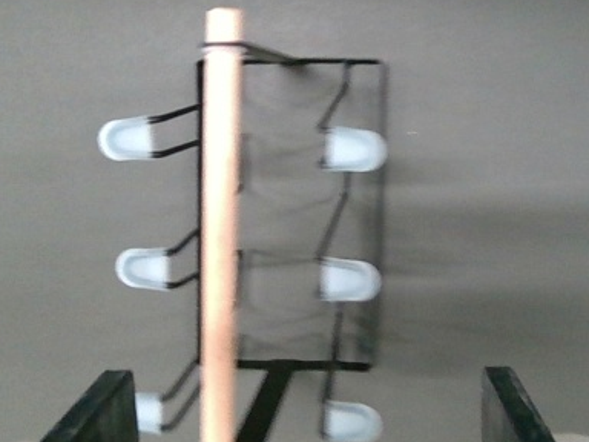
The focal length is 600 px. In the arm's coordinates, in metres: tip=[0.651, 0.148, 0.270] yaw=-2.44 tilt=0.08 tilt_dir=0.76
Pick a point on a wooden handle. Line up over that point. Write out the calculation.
Wooden handle: pixel (223, 60)
Where the gripper would land: (347, 290)
Offset right in the picture ≈ -0.047 m
Offset up in the picture ≈ 0.106 m
Picture right, in the arm's axes = (cos(yaw), sin(yaw)) = (cos(-2.44), sin(-2.44)) = (-0.764, -0.645)
Picture up, in the arm's axes = (-sin(yaw), cos(yaw)) = (0.645, -0.764)
Move = offset right × picture right + offset up × picture up = -0.047 × (-0.764, -0.645) + 0.106 × (0.645, -0.764) = (0.104, -0.051) m
Target = tip + move = (0.651, 0.148) + (0.104, -0.051) = (0.755, 0.097) m
Distance to move = √(0.104² + (-0.051)²) = 0.116 m
Lined up to begin with (within 0.02 m)? 0.116 ≥ 0.02, so no
